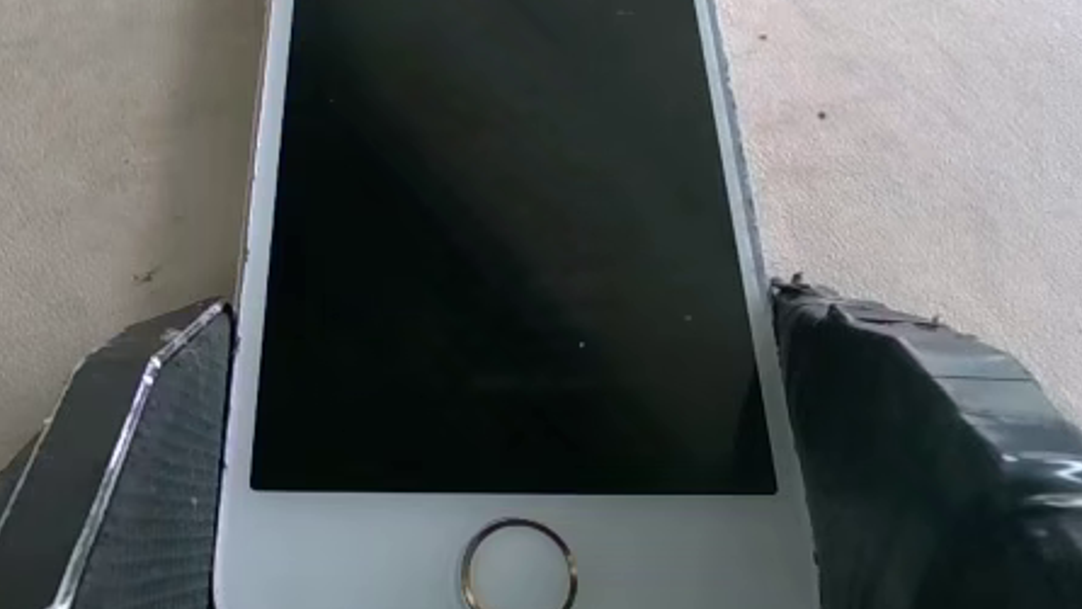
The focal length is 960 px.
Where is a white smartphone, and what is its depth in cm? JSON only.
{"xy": [510, 467], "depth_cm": 9.1}
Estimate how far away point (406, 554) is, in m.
0.086
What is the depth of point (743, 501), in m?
0.089
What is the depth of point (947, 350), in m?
0.075
